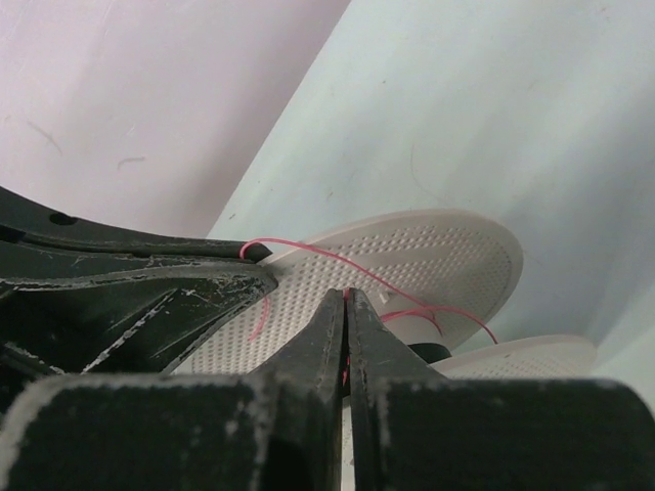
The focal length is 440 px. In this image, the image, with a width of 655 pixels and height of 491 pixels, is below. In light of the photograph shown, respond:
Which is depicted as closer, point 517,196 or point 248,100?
point 517,196

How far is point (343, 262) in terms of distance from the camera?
0.577 ft

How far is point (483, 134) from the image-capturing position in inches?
13.62

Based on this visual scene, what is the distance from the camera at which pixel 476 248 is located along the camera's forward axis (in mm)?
188

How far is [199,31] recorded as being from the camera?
0.53 meters

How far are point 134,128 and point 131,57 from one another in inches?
3.33

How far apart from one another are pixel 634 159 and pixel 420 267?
180 millimetres

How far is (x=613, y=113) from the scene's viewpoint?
27.8cm

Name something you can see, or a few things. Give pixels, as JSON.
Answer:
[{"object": "thin red cable", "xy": [340, 258]}]

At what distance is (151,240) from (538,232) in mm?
243

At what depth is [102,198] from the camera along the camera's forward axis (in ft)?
1.95

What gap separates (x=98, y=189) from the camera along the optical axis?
0.59 m

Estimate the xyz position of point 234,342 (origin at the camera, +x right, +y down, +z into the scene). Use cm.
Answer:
(-3.9, 4.1, 18.9)

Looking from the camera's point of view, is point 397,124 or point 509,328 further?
point 397,124

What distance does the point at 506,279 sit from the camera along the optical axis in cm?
20.7

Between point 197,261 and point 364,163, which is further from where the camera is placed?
point 364,163

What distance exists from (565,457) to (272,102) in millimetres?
637

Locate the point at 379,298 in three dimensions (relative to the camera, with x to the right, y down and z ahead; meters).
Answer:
(0.023, 0.023, 0.192)
